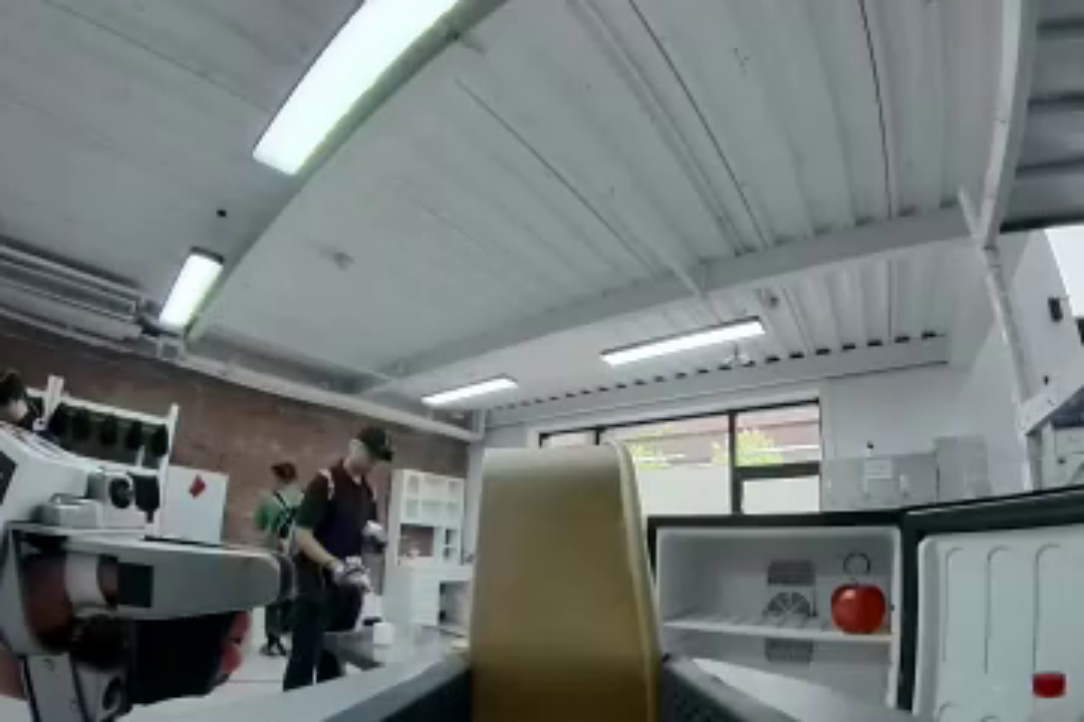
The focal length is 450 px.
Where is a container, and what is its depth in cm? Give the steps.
Position in the image: (561, 609)
Endpoints: (471, 625), (654, 625)
Size in the image = 654 - 471 = 183 px
Physical size ≈ 4.2 cm
Distance from the camera = focal length * physical size / size in the image = 450 * 4.2 / 183 = 10.3 cm
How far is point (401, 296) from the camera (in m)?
3.269
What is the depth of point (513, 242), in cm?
264.5
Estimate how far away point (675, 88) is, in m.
1.570
